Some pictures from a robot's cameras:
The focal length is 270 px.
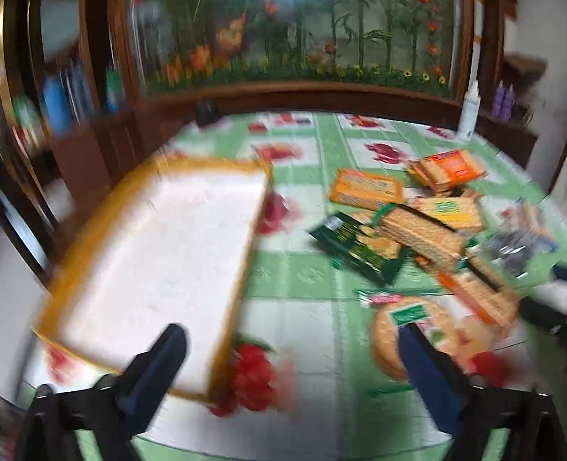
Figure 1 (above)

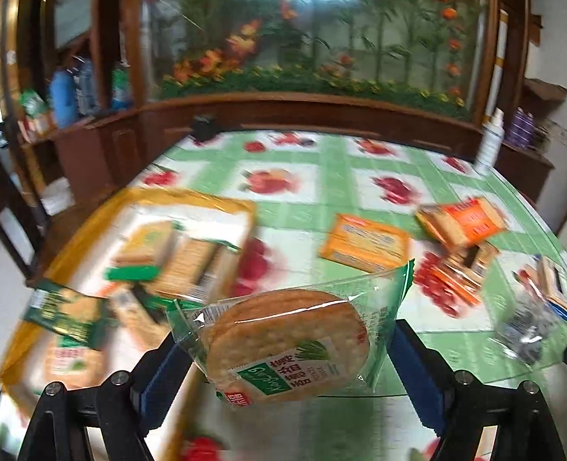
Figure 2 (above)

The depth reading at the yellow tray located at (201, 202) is 0.311m.
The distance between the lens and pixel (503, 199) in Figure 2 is 0.425m.
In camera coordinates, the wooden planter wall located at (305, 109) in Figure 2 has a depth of 1.158m.
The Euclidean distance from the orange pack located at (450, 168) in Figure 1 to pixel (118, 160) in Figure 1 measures 1.536m.
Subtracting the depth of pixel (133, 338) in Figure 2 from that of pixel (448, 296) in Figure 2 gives 0.059m.
